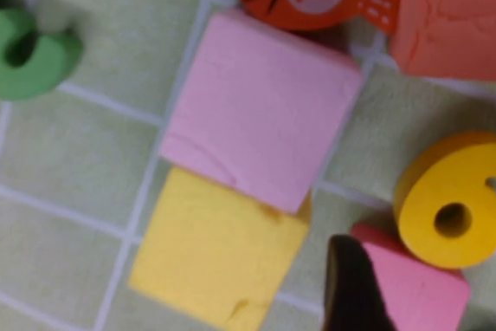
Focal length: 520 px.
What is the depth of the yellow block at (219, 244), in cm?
12.7
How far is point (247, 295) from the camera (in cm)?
13.2
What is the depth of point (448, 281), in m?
0.147
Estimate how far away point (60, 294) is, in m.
0.185
